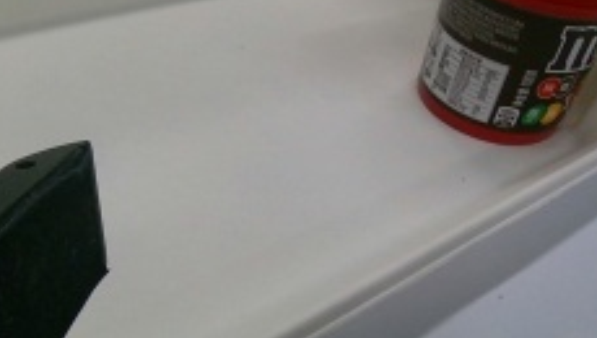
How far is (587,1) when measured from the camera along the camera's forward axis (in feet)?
0.605

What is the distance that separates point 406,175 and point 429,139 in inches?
0.98

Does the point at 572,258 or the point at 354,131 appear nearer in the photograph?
the point at 572,258

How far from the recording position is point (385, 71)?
0.257 m

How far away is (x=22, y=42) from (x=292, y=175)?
0.136 m

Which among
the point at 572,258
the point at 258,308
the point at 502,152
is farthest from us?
the point at 502,152

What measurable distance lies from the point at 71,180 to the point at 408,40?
0.740ft

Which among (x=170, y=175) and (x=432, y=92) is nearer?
(x=170, y=175)

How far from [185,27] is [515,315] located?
0.630 ft

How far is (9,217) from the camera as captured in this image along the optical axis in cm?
6.9

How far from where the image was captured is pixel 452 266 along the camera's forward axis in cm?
18.0

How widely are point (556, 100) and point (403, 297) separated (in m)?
0.104

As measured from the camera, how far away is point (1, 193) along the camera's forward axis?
7.4 centimetres

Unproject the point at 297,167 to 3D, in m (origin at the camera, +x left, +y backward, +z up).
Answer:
(0.000, -0.207, 0.001)

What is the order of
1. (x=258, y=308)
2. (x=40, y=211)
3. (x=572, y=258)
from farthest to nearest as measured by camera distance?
(x=572, y=258) → (x=258, y=308) → (x=40, y=211)

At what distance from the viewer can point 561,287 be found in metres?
0.181

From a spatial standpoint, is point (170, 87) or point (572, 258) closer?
point (572, 258)

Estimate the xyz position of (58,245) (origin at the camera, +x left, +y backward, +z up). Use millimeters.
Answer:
(33, -79, -11)

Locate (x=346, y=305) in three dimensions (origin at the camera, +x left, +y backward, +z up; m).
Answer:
(-0.012, -0.136, -0.033)

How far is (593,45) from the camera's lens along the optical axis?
200mm

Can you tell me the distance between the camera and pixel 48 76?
0.749 feet

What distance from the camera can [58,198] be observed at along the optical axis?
0.079 metres

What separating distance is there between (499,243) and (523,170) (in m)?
0.042
